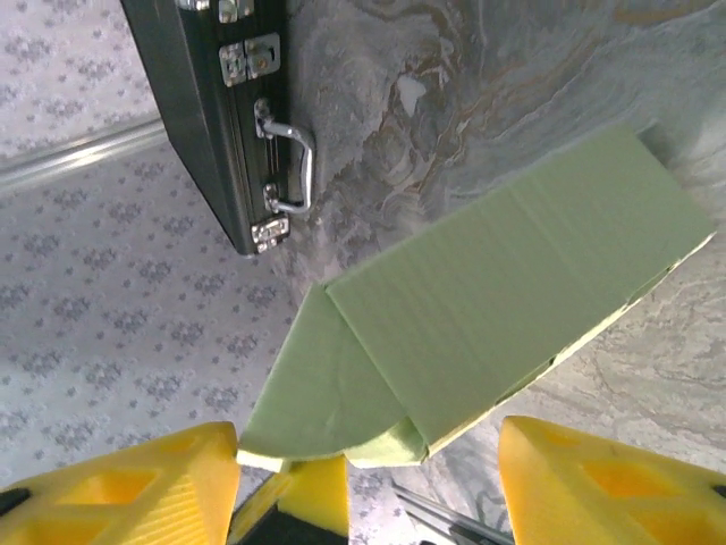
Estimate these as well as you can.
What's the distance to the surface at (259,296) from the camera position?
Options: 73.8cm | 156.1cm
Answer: 73.8cm
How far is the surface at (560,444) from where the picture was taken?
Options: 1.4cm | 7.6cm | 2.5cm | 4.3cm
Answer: 7.6cm
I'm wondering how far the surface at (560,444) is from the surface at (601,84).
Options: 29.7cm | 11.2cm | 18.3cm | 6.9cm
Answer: 11.2cm
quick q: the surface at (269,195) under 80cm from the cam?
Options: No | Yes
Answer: Yes
